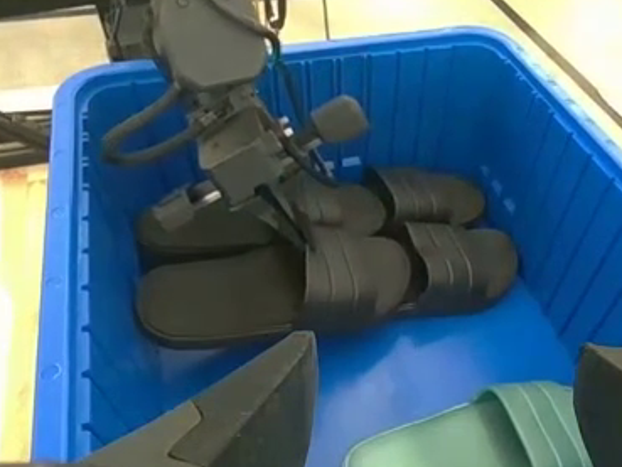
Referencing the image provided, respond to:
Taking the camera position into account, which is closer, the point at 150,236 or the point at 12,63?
the point at 150,236

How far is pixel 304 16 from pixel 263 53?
268.3 cm

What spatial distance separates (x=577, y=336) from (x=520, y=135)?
21.4 centimetres

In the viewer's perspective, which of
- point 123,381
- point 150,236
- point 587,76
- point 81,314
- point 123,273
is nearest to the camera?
point 81,314

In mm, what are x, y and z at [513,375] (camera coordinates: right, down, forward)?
(199, 139, 510)

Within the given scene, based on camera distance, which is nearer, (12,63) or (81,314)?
(81,314)

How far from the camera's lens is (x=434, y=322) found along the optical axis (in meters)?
0.557

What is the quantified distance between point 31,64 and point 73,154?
2384 millimetres

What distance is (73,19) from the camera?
2.797 m

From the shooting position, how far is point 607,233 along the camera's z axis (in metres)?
0.438

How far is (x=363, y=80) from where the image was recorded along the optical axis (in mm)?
579

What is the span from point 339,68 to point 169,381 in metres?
0.348

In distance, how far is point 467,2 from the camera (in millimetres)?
2971

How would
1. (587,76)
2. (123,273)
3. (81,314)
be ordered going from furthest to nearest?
(587,76) → (123,273) → (81,314)

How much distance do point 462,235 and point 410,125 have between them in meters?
0.145

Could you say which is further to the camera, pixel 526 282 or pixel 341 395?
pixel 526 282

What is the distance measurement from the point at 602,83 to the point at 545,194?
2.321m

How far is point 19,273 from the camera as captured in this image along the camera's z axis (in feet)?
2.063

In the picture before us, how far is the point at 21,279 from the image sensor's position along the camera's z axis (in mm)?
623

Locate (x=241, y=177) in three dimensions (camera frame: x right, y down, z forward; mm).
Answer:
(-47, -39, 404)

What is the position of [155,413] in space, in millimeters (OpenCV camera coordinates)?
(-125, 149, 464)

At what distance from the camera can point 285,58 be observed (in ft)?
1.801

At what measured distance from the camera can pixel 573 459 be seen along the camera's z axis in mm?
392
